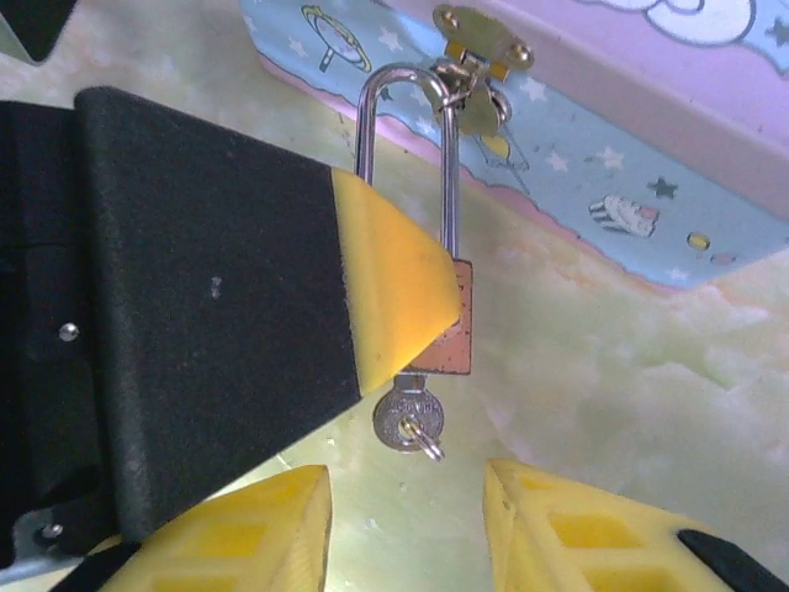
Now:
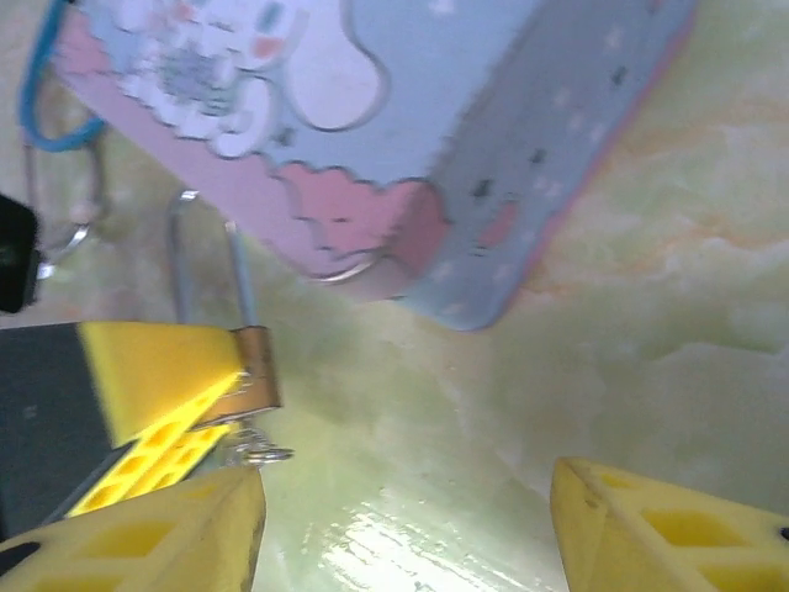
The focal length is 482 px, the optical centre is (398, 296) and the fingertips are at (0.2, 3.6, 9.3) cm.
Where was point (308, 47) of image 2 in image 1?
out of view
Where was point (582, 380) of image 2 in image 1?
[582, 366]
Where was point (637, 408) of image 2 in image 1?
[621, 403]
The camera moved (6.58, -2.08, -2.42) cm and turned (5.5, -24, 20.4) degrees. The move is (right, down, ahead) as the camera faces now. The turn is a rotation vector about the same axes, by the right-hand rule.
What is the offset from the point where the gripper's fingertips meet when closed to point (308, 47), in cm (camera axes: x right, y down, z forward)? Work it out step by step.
Match in image 1: out of view, so can't triangulate
Depth ~ 10.6 cm
Right of the camera = (x - centre x) * depth / focal length = (308 - 398) * 10.6 / 482 = -2.0 cm
Down from the camera = (y - centre y) * depth / focal length = (47 - 296) * 10.6 / 482 = -5.5 cm
From the fingertips = (right, down, depth) - fingertips = (-2.0, -5.5, 10.6) - (0.2, 3.6, 9.3) = (-2.2, -9.1, 1.3) cm
Between the fingers? no
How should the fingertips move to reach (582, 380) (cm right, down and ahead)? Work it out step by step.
Match in image 1: (582, 366)
Lens distortion: small
Corrected for the turn = (582, 366) rotated by (-5.5, 24, -20.4) degrees = (909, 307)
Disparity in x = 909 - 582 = 327 px
Pixels from centre = 909 - 398 = 511 px
Depth = (focal length * move right - pixels from centre * move ahead) / disparity = (482 * 6.58 - 511 * (-2.42)) / 327 = (3171.56 - (-1236.62)) / 327 = 4408.18 / 327 = 13.5 cm
Right of the camera = (x - centre x) * depth / focal length = (582 - 398) * 13.5 / 482 = 5.2 cm
Down from the camera = (y - centre y) * depth / focal length = (380 - 296) * 13.5 / 482 = 2.4 cm
From the fingertips = (right, down, depth) - fingertips = (5.2, 2.4, 13.5) - (0.2, 3.6, 9.3) = (5.0, -1.2, 4.2) cm
Between the fingers? no
